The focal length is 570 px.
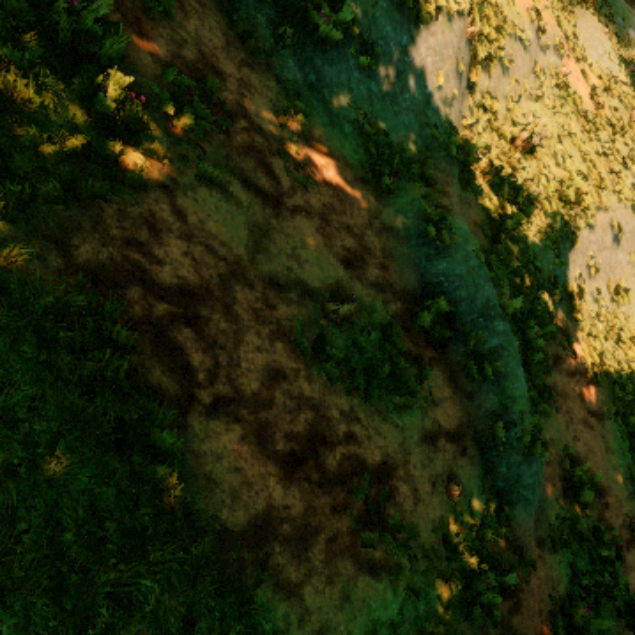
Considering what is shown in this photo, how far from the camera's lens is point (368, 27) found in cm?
914

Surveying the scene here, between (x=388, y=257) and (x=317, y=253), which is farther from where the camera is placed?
(x=388, y=257)

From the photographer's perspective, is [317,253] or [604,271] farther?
[604,271]

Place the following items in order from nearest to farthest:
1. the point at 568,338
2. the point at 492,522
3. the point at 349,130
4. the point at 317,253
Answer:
the point at 317,253, the point at 492,522, the point at 349,130, the point at 568,338

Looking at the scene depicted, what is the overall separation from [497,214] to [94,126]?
8844 mm

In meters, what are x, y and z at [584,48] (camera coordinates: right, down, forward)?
(10.09, -10.13, 21.65)

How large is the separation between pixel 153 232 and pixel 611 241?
13644mm

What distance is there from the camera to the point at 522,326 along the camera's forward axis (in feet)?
34.8

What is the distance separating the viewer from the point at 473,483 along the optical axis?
25.7ft

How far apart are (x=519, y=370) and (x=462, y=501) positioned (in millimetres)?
2516

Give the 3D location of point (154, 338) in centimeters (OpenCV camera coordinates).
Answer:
(-132, 18, 459)

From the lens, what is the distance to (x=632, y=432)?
1268cm

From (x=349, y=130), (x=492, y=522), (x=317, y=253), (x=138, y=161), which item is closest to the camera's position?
(x=138, y=161)

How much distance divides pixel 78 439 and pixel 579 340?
41.1 feet

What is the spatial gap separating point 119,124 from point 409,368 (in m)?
4.64

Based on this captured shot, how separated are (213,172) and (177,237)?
108 cm

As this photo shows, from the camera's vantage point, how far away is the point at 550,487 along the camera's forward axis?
9.61m

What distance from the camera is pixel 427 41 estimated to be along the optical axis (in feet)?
32.6

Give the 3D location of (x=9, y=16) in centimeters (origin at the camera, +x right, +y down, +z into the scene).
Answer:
(-244, -238, 457)

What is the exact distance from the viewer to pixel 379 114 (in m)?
9.44

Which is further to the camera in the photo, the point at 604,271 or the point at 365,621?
the point at 604,271

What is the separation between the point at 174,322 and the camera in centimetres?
483

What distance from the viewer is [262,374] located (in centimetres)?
543
